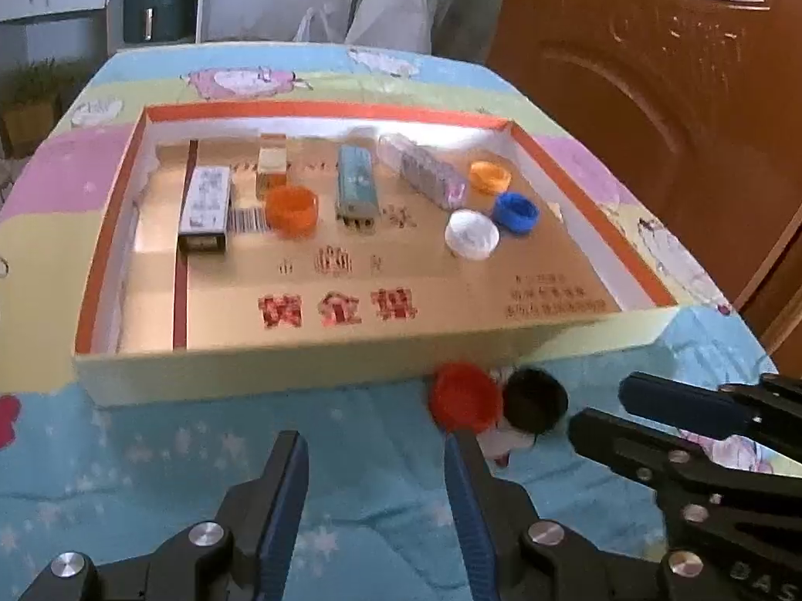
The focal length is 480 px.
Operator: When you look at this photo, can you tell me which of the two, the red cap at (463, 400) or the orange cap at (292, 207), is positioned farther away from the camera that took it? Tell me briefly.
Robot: The orange cap is the more distant one.
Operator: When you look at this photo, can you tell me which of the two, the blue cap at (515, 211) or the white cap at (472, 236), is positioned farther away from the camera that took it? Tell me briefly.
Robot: The blue cap is the more distant one.
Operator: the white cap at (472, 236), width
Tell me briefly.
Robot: Close to 0.031 m.
